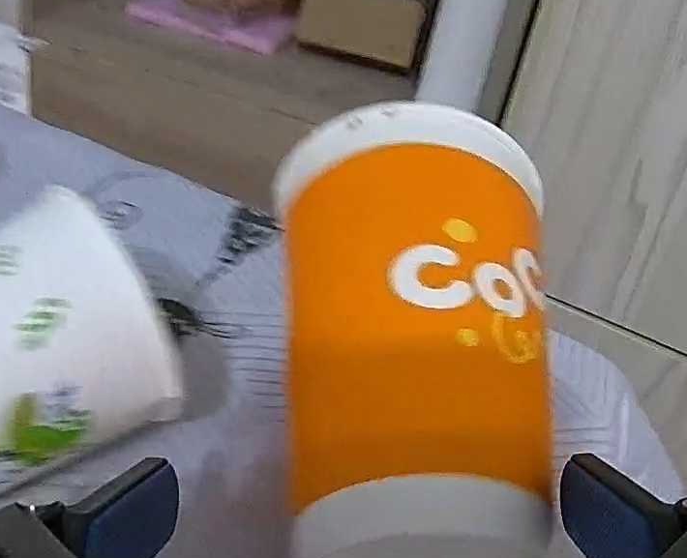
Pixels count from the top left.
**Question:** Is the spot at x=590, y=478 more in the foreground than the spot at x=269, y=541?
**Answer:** Yes.

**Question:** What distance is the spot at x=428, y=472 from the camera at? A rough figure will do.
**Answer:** About 14 centimeters.

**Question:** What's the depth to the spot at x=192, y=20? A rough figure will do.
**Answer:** About 68 centimeters.

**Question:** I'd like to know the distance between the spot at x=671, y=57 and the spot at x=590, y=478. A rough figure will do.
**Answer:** About 37 centimeters.

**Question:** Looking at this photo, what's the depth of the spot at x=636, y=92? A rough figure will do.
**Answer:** About 42 centimeters.

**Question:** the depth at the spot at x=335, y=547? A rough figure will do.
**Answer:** About 13 centimeters.

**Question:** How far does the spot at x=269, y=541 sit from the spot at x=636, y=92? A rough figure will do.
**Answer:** About 36 centimeters.

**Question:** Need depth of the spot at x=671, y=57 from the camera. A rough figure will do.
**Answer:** About 40 centimeters.

